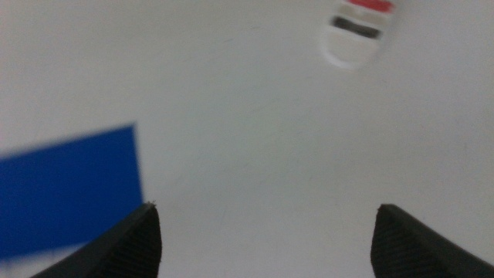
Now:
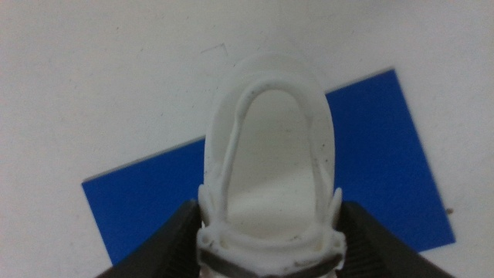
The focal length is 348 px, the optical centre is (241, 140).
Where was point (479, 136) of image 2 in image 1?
[165, 169]
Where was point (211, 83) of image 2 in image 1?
[40, 120]
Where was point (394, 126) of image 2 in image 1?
[126, 158]
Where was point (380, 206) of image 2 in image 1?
[112, 202]
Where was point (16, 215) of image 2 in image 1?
out of view
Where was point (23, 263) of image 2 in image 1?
out of view
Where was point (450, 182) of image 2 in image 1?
[148, 193]
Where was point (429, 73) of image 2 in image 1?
[146, 132]
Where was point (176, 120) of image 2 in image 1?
[18, 138]
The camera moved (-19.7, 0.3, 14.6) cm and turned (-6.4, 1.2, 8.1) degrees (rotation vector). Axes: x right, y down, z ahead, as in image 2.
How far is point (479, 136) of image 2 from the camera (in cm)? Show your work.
Match in image 1: (165, 169)
Lens distortion: small
Without the rotation = (165, 169) rotated by (6.4, -1.2, -8.1) degrees = (160, 141)
Disparity in x = 160 - 479 = -319 px
Pixels from centre = 160 - 241 = -81 px
Depth = (focal length * move right - pixels from centre * move ahead) / disparity = (348 * (-19.7) - (-81) * 14.6) / (-319) = (-6855.6 - (-1182.6)) / (-319) = -5673 / (-319) = 17.8 cm
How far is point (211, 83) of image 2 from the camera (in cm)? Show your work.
Match in image 1: (40, 120)
Lens distortion: small
Without the rotation = (40, 120) rotated by (6.4, -1.2, -8.1) degrees = (25, 110)
Disparity in x = 25 - 211 = -186 px
Pixels from centre = 25 - 241 = -216 px
Depth = (focal length * move right - pixels from centre * move ahead) / disparity = (348 * (-19.7) - (-216) * 14.6) / (-186) = (-6855.6 - (-3153.6)) / (-186) = -3702 / (-186) = 19.9 cm
